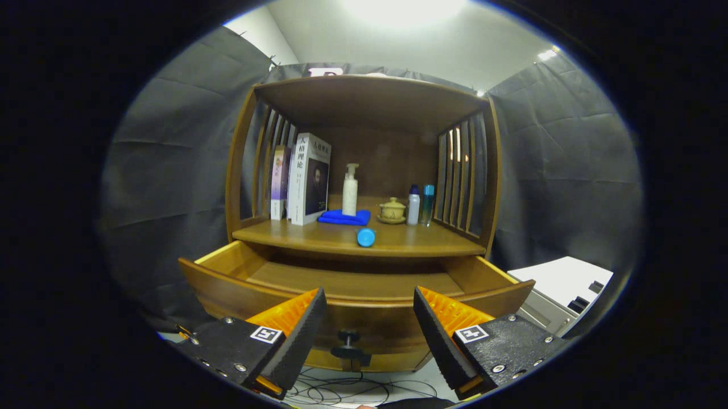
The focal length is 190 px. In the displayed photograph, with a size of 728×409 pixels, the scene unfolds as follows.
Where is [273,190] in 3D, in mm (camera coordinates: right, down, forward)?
(-269, -72, 474)

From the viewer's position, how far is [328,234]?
39.9cm

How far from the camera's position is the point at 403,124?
1.792ft

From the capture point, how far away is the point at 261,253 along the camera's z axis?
411mm

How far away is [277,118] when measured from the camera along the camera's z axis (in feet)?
1.45

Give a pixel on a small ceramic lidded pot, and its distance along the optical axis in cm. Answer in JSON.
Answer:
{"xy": [391, 210], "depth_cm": 54.5}

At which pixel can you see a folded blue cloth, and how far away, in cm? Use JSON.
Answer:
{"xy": [344, 217], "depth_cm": 51.6}

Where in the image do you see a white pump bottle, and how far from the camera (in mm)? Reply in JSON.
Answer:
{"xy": [350, 190], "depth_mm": 559}

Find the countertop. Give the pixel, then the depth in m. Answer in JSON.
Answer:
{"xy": [318, 237], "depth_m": 0.364}

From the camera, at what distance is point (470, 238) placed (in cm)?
38.8

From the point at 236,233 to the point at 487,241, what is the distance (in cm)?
51.6

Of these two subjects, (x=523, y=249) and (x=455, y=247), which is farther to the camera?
(x=523, y=249)

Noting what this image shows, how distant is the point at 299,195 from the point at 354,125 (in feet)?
1.18

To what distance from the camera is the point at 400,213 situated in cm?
55.2

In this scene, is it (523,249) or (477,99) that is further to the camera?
(523,249)

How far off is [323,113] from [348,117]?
3.29 inches

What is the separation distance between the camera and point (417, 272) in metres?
0.45

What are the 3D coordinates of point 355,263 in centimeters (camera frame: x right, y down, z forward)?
(-3.9, 16.4, 50.2)

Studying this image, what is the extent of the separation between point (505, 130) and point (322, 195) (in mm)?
1304

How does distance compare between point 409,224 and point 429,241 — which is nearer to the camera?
point 429,241

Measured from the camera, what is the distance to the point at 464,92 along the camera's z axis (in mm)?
282
